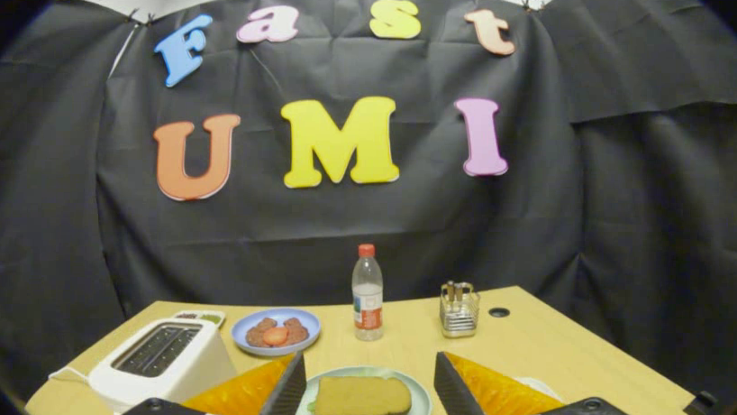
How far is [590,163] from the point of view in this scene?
2.719 feet

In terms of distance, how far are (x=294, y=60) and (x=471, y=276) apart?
1.062 meters

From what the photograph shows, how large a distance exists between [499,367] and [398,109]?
86.7cm

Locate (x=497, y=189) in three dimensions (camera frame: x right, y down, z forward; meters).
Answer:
(0.443, -0.076, 0.932)

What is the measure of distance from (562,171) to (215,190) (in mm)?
1190

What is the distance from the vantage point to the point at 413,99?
90.3 centimetres

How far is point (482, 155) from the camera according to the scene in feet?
2.996

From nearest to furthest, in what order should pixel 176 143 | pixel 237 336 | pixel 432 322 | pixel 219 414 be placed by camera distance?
pixel 219 414
pixel 237 336
pixel 432 322
pixel 176 143

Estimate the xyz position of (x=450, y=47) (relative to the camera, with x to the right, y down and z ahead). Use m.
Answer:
(0.291, -0.695, 0.894)

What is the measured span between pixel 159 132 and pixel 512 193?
1.262 m

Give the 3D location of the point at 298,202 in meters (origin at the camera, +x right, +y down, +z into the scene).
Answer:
(-0.215, -0.020, 0.880)

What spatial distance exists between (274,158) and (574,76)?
1175mm

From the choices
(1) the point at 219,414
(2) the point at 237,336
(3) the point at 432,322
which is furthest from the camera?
(3) the point at 432,322

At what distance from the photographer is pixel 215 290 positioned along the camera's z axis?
82.4cm

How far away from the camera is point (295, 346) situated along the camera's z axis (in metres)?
0.497

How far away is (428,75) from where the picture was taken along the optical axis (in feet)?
2.963

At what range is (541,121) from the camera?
0.890m

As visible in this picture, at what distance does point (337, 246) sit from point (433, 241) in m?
0.312

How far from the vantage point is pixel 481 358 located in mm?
454

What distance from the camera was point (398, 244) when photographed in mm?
914

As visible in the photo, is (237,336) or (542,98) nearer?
(237,336)

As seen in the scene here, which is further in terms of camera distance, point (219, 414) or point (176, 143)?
point (176, 143)

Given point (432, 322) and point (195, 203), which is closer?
point (432, 322)
